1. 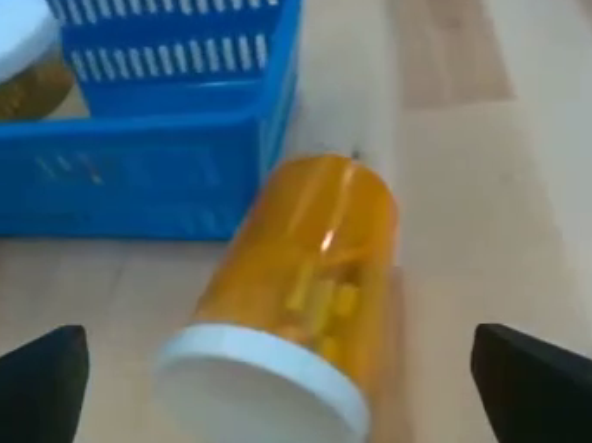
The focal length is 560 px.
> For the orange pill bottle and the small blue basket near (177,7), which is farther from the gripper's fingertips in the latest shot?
small blue basket
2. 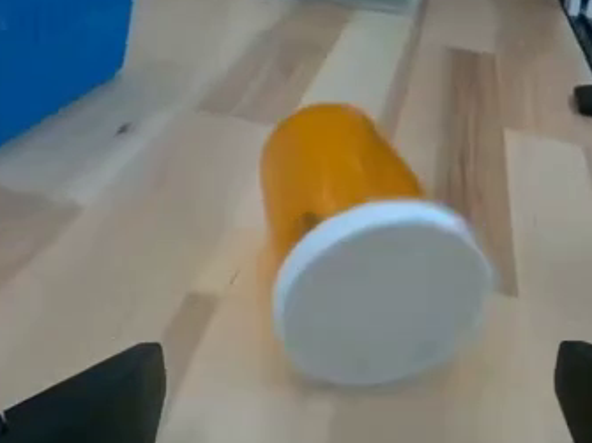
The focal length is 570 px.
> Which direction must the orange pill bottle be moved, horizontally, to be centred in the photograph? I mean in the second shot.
left
